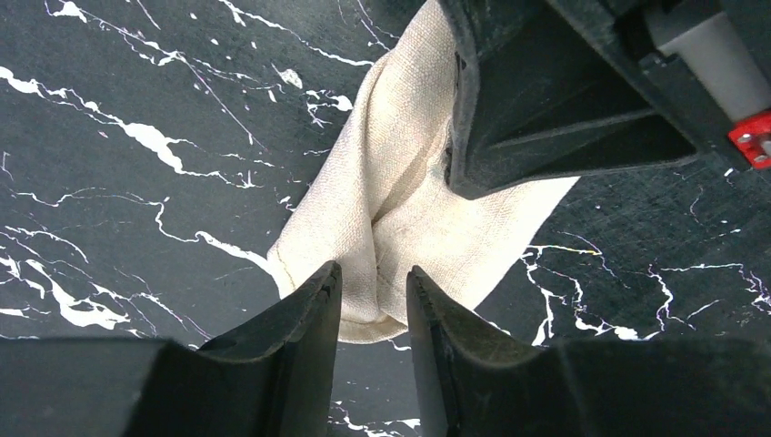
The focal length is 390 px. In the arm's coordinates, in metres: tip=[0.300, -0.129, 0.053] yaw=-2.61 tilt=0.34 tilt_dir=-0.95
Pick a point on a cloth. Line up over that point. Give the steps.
Cloth: at (381, 218)
Where the gripper would land: (373, 251)
Offset right in the image ≈ 0.003 m
Offset up in the image ≈ 0.009 m
Image right, in the arm's axes = (cos(yaw), sin(yaw)) = (cos(-2.61), sin(-2.61)) = (-0.862, -0.507)
Image up, in the arm's axes = (-sin(yaw), cos(yaw)) = (0.507, -0.862)
Move = offset right * image right + offset up * image up = 0.003 * (-0.862, -0.507) + 0.009 * (0.507, -0.862) = (0.002, -0.009) m
Target = tip + move = (0.300, -0.129) + (0.002, -0.009) = (0.302, -0.138) m
Distance to move = sqrt(0.002^2 + (-0.009)^2) = 0.009 m
Lined up to begin with (within 0.02 m)? 0.009 < 0.02, so yes
